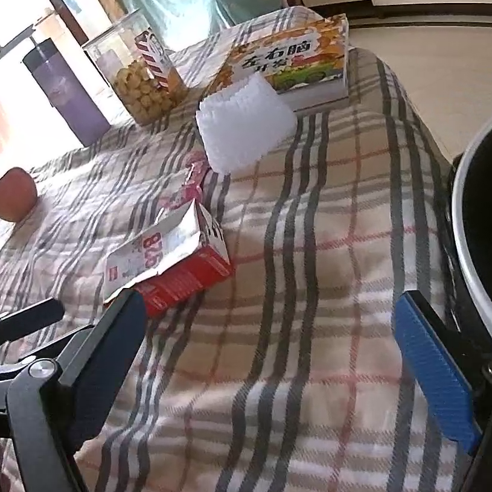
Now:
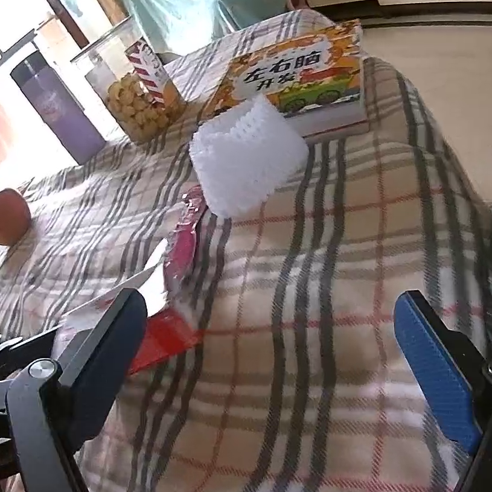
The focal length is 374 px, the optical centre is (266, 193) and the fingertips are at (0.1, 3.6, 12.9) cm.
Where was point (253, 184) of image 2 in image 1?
[249, 146]
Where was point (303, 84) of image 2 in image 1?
[294, 68]
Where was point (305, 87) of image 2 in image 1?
[295, 70]
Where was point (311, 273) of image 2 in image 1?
[298, 210]
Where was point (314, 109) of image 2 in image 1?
[303, 87]
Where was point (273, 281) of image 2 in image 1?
[265, 220]
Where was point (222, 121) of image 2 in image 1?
[223, 93]
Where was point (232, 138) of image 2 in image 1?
[232, 106]
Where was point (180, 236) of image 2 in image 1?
[185, 193]
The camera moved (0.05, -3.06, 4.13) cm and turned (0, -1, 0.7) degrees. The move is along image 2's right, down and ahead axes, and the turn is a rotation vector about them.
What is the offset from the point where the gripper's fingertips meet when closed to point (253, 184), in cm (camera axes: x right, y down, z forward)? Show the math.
Same point in image 1: (249, 146)
Lens distortion: small
With the camera's turn undone = (249, 146) rotated by (0, 1, -0.7) degrees = (255, 146)
Parallax in y = 146 - 184 = -38 px
Pixels from centre = 146 - 193 = -47 px
Depth = (focal length * move down - pixels from centre * move ahead) / parallax = (374 * (-3.06) - (-47) * 4.13) / (-38) = (-1144.44 - (-194.11)) / (-38) = -950.33 / (-38) = 25.0 cm
Right of the camera = (x - centre x) * depth / focal length = (253 - 266) * 25.0 / 374 = -0.9 cm
Down from the camera = (y - centre y) * depth / focal length = (184 - 193) * 25.0 / 374 = -0.6 cm
From the fingertips = (right, down, depth) - fingertips = (-0.9, -0.6, 25.0) - (0.1, 3.6, 12.9) = (-1.0, -4.2, 12.1) cm
Would closing now pinch that exact spot? no
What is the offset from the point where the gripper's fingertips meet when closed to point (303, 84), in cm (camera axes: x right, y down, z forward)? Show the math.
Same point in image 1: (294, 68)
Lens distortion: too large to triangulate
Estimated depth: about 31.4 cm
Right of the camera: about 3.2 cm
Down from the camera: about -9.4 cm
From the fingertips = (right, down, depth) - fingertips = (3.2, -9.4, 31.4) - (0.1, 3.6, 12.9) = (3.1, -13.0, 18.5) cm
Would closing now pinch that exact spot? no
